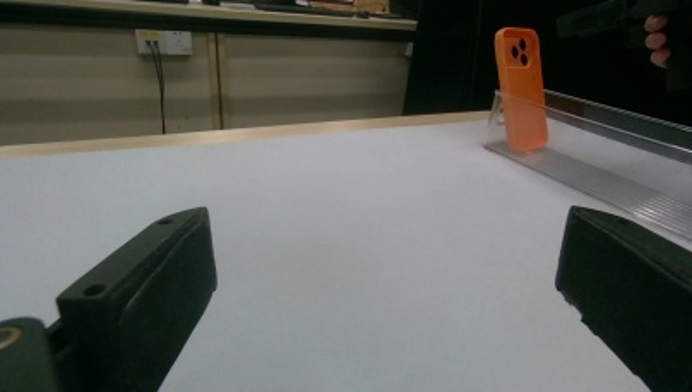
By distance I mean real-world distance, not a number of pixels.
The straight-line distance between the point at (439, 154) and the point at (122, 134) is 1.276 m.
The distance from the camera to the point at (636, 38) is 0.381 m.
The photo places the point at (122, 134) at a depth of 1.319 m.
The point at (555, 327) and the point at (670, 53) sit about 0.345 m from each other.
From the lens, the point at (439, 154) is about 0.440 m away.
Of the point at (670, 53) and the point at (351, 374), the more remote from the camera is the point at (670, 53).
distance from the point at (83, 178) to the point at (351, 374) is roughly 0.277 m
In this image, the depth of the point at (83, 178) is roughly 0.307 m.
